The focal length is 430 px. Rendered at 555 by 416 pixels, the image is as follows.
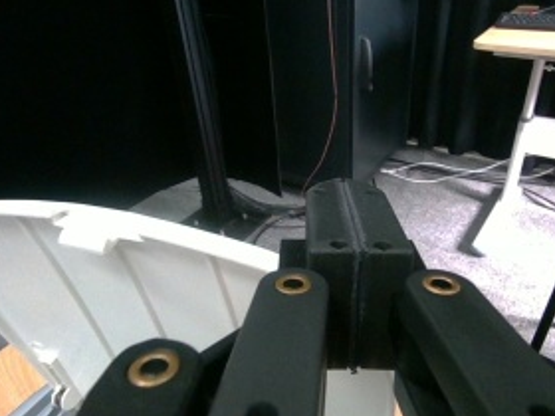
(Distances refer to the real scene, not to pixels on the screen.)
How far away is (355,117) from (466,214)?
2.048 ft

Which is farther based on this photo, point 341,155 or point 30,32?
point 341,155

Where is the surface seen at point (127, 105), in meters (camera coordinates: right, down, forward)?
(-0.531, -0.365, 1.549)

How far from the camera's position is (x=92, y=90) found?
142.5 centimetres

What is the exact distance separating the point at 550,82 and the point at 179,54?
1.340 metres

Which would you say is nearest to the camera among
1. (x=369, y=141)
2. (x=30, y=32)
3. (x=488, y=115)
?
(x=30, y=32)

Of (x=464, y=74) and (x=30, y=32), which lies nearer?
(x=30, y=32)

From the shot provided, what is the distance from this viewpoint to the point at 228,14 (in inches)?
57.01

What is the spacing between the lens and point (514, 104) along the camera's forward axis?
1.795 metres

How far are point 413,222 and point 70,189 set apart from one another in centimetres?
127.5

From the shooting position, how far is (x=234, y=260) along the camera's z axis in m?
0.106

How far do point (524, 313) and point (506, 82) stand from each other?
1.018 meters

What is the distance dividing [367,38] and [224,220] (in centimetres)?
86.8

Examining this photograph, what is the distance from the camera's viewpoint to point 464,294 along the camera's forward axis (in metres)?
0.068

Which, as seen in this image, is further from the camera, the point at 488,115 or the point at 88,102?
the point at 488,115

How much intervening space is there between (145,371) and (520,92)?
2.053 meters

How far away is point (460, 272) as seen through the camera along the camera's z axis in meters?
1.452

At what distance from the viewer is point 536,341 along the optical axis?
35.67 inches

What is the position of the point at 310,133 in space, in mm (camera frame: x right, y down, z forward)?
(123, -277, 1593)

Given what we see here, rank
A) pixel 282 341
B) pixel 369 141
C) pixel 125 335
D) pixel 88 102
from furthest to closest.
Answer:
pixel 369 141 > pixel 88 102 > pixel 125 335 > pixel 282 341

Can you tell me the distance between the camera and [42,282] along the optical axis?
16.2 cm

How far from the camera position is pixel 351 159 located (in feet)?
5.290

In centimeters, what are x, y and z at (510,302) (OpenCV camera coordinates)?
(73.3, 29.6, 132.0)
